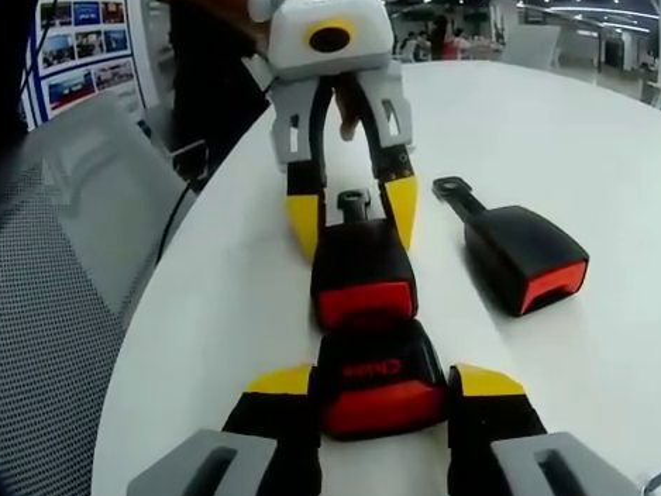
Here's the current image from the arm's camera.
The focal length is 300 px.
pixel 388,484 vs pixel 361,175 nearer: pixel 388,484
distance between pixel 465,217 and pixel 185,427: 0.234m
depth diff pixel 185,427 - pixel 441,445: 0.027m
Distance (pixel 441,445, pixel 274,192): 0.294m
